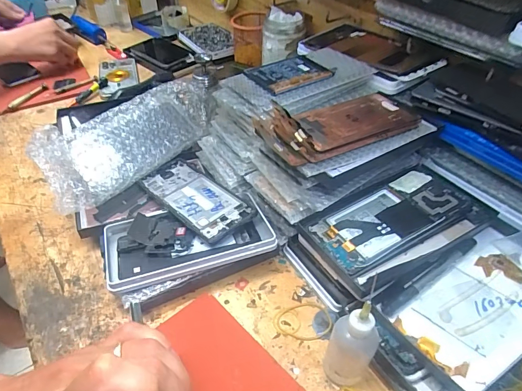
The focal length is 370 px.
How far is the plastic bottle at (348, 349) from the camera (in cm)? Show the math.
Edge pixels: (367, 301), (340, 386)
Physical size ≈ 7.3 cm
Size in the image = √((367 − 340)² + (386 − 301)²) = 89 px
Depth = focal length × physical size / size in the image = 370 × 7.3 / 89 = 30.3 cm
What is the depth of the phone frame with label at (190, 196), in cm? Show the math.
Edge pixels: (160, 167), (233, 229)
Physical size ≈ 11.9 cm
Size in the image = √((233 − 160)² + (229 − 167)²) = 96 px
Depth = focal length × physical size / size in the image = 370 × 11.9 / 96 = 45.9 cm
